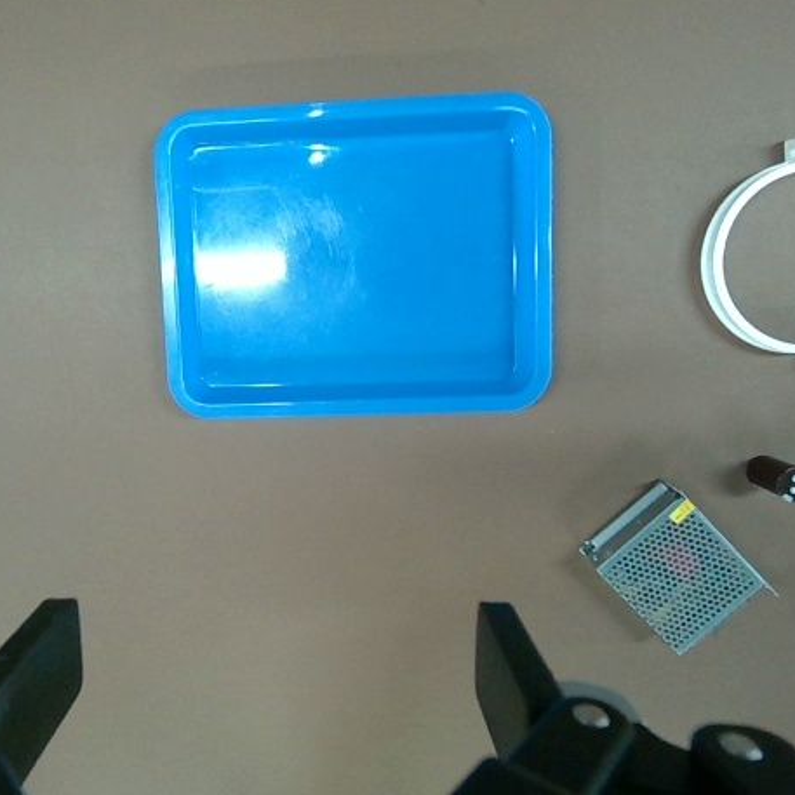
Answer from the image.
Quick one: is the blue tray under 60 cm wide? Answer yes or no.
Yes.
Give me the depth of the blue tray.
Approximately 59.8 cm.
